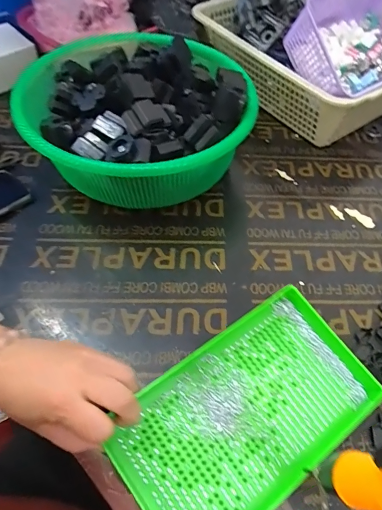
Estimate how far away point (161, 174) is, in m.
0.488
